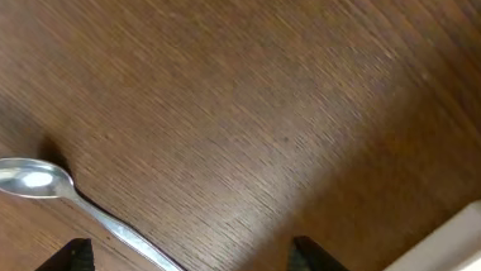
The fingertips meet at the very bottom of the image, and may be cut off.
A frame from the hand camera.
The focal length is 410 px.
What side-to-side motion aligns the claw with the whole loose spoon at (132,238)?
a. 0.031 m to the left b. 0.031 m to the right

a

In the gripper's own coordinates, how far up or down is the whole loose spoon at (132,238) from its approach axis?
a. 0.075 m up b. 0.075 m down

b

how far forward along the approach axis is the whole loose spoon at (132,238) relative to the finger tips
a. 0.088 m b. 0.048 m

a

